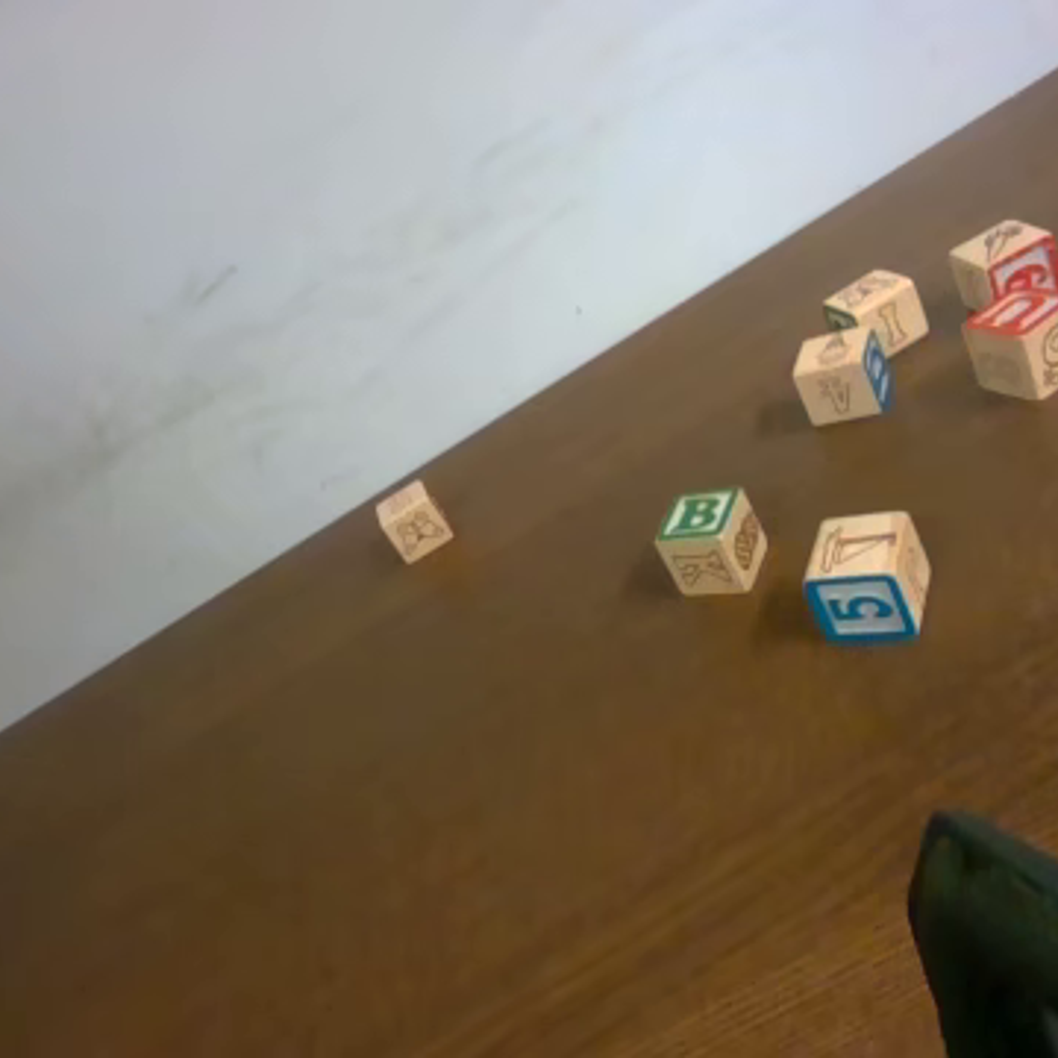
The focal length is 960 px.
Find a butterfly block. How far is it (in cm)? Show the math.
Position in the image: (871, 571)
Opposite edges: (868, 515), (868, 642)
Size in pixels = 642 − 515 = 127 px
True size ≈ 4.3 cm
Depth = focal length × true size / size in pixels = 960 × 4.3 / 127 = 32.5 cm
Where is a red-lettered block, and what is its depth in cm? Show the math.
Position in the image: (1027, 336)
Opposite edges: (1028, 292), (1028, 398)
Size in pixels = 398 − 292 = 106 px
True size ≈ 4.2 cm
Depth = focal length × true size / size in pixels = 960 × 4.2 / 106 = 38.0 cm
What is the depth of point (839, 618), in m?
0.323
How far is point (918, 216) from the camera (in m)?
0.549
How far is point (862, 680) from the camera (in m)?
0.313
